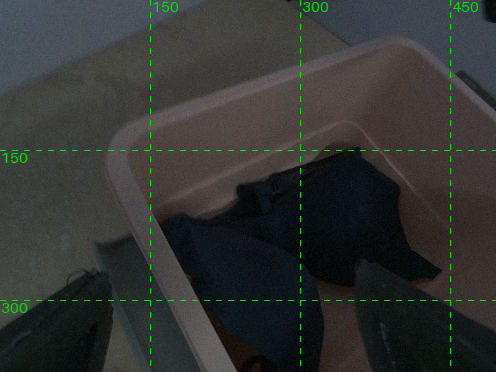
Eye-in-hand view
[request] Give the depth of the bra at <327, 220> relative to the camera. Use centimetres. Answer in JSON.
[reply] {"answer_cm": 32.0}
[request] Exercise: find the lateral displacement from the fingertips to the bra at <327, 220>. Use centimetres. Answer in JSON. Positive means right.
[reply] {"right_cm": 9.5}
